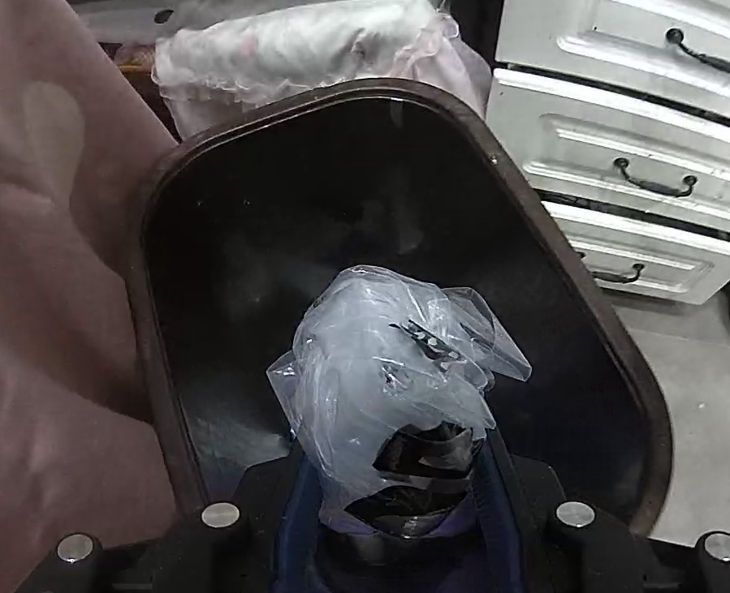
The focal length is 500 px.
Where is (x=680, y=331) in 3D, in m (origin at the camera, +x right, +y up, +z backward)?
(0.555, -0.063, -0.755)

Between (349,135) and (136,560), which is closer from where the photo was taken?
(136,560)

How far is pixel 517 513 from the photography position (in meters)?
0.078

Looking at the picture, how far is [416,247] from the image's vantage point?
0.411 meters

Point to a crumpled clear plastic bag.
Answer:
[390, 376]

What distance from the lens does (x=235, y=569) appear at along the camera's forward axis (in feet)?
0.226

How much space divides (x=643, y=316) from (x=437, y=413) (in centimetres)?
82.5

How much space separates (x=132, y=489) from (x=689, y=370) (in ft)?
2.815

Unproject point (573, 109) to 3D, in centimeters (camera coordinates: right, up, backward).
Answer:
(21.7, 19.8, -46.6)

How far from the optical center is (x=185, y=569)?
64 mm

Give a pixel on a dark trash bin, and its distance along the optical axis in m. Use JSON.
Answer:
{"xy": [593, 311], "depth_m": 0.215}

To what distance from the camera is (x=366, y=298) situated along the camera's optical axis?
10.9 cm

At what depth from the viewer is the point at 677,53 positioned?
0.378 m

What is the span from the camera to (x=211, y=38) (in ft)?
1.577

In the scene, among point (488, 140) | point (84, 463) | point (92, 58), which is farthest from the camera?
point (488, 140)

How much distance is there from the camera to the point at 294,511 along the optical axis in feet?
0.272

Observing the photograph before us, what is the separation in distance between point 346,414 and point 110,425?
0.108 metres

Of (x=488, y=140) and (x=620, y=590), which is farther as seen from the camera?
(x=488, y=140)

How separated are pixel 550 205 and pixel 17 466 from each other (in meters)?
0.617
